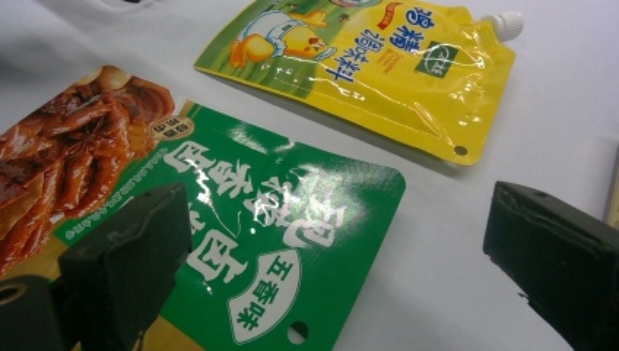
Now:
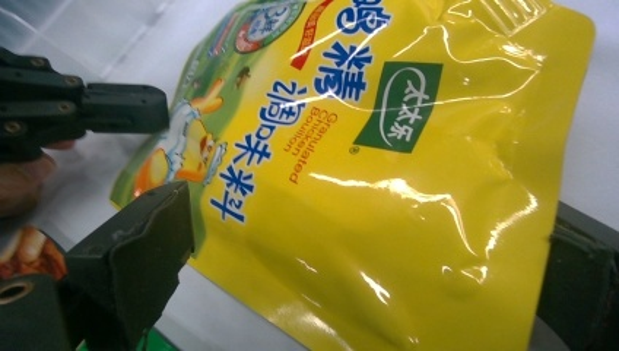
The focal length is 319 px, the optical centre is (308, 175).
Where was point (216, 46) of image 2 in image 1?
out of view
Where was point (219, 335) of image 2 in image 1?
[306, 142]
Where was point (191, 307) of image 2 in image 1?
[282, 128]
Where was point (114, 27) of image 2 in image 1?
out of view
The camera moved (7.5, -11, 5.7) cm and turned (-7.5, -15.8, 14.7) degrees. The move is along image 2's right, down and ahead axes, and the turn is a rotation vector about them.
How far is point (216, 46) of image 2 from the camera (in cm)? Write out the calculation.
Same point in image 1: out of view, so can't triangulate
Depth ≈ 17.1 cm
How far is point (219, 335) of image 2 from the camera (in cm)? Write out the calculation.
Same point in image 1: (306, 142)
Lens distortion: small
Corrected for the turn = (306, 142) rotated by (7.5, 15.8, -14.7) degrees = (382, 87)
Disparity in y = 87 − 335 = -248 px
Pixels from centre = 87 − 175 = -88 px
Depth = (focal length × move down − pixels from centre × move ahead) ÷ disparity = (319 × (-11) − (-88) × 5.7) ÷ (-248) = (-3509 − (-501.6)) ÷ (-248) = -3007.4 ÷ (-248) = 12.1 cm
